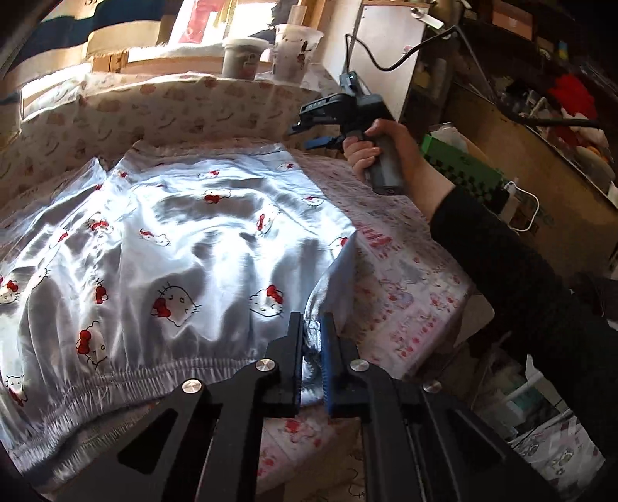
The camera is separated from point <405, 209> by 38 centimetres.
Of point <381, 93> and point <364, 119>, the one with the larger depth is point <381, 93>.
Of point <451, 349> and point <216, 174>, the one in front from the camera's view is point <216, 174>.
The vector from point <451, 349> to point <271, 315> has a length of 43 centimetres.
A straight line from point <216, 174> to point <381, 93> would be 46 centimetres long.
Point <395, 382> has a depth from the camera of 7 centimetres.
